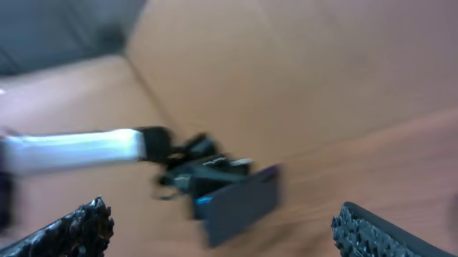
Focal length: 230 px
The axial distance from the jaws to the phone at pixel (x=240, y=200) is 18.1 cm.
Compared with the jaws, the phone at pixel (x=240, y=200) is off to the right.
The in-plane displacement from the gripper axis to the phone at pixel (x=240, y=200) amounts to 1.7 cm to the right and 15.6 cm down.
